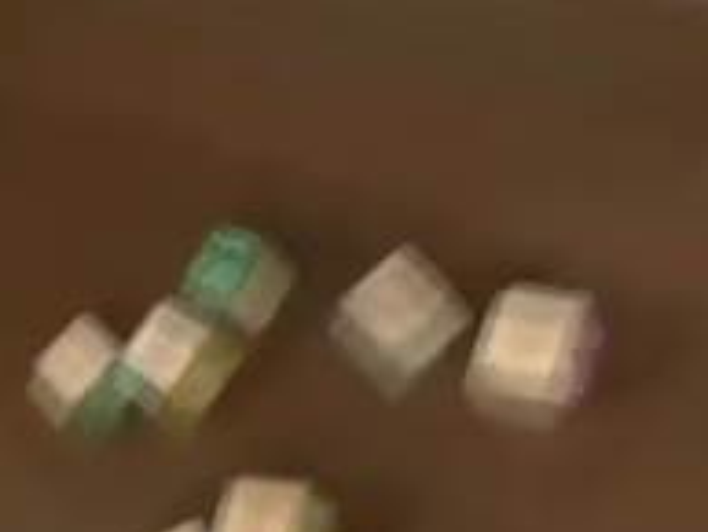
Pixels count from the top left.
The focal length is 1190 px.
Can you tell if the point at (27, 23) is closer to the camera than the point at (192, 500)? No
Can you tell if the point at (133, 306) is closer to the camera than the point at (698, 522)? No
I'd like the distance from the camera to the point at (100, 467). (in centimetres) 50.8 cm
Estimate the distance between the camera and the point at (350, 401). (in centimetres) 48.4 cm
